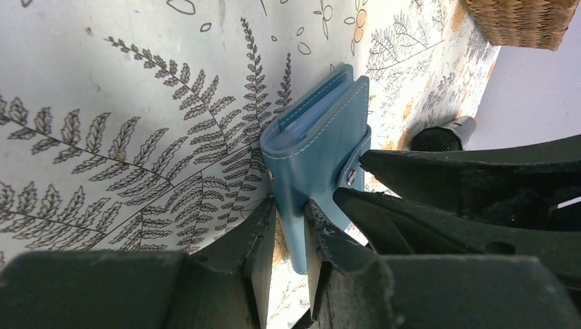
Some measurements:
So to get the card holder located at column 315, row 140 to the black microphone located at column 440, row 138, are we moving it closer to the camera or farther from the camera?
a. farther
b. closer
a.
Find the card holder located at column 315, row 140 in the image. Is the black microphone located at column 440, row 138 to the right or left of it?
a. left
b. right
b.
